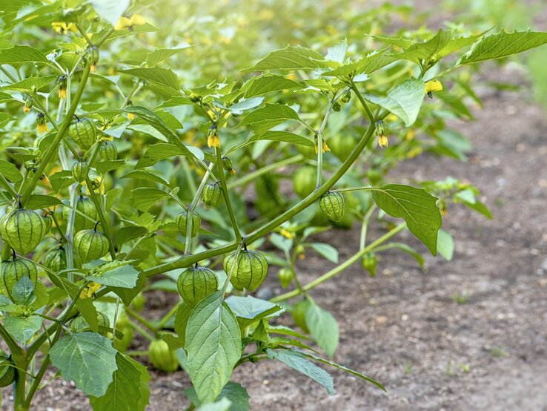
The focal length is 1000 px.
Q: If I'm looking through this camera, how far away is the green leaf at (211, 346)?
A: 78.6 centimetres
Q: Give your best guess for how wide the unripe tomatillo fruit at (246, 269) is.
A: 3.5 centimetres
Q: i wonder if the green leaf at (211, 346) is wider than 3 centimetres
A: yes
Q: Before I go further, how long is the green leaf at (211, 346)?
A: 8.6 centimetres
